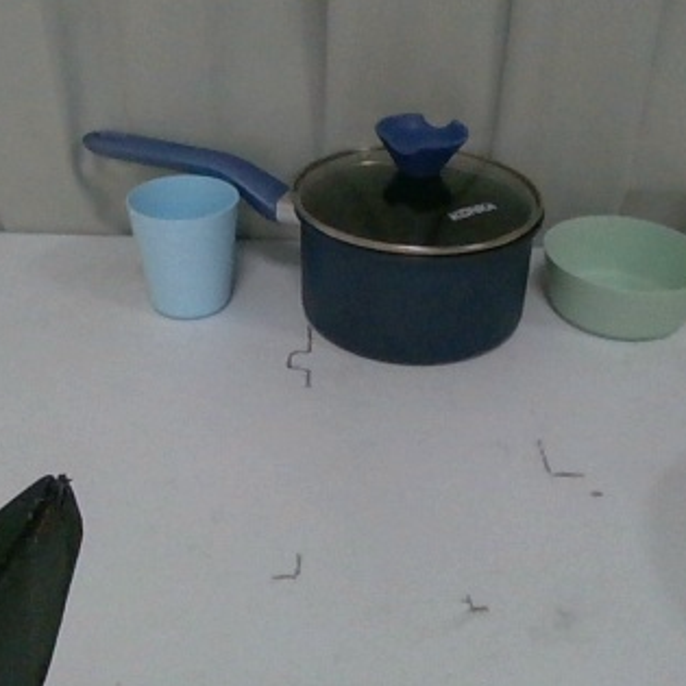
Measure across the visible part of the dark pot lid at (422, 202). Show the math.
Actual span ≈ 16.2 cm
Endpoints: (296, 196), (540, 208)
Span in the image = √((540 - 296)² + (208 - 196)²) = 244 px
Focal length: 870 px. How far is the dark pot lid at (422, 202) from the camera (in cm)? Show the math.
Distance from the camera = focal length × actual span / span in the image = 870 × 16.2 / 244 = 57.8 cm
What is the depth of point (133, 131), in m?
0.66
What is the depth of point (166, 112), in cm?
65.1
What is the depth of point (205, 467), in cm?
49.7
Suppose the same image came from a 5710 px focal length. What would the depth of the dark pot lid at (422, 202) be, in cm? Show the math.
Distance from the camera = focal length × actual span / span in the image = 5710 × 16.2 / 244 = 379.1 cm
